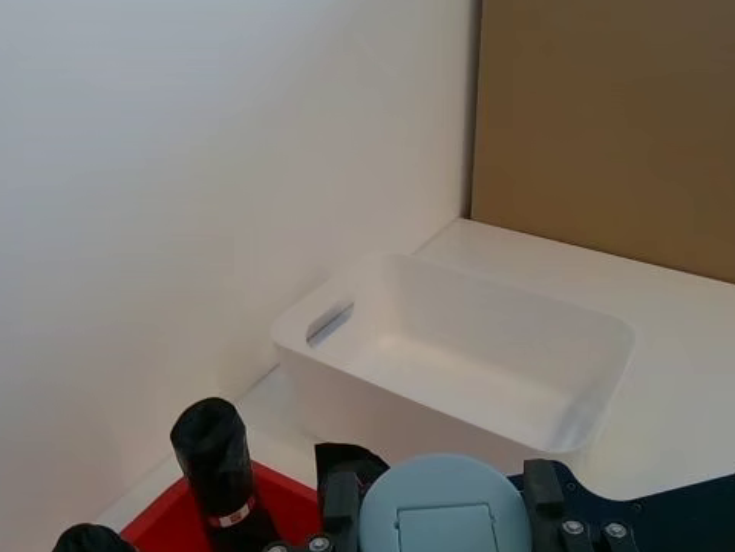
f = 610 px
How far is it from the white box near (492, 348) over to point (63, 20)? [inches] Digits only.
18.5
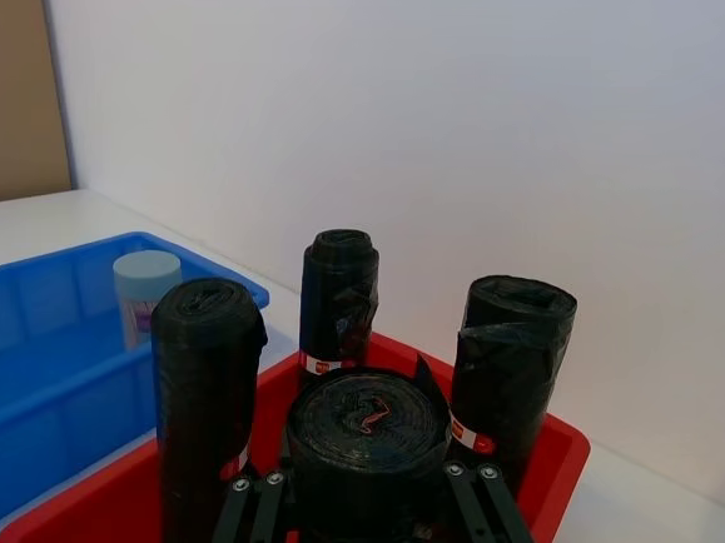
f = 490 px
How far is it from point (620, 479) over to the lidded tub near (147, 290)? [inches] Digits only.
14.5
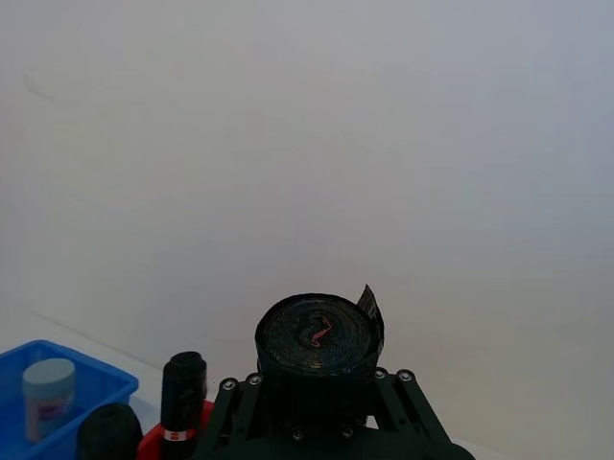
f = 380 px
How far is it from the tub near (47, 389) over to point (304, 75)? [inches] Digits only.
17.9
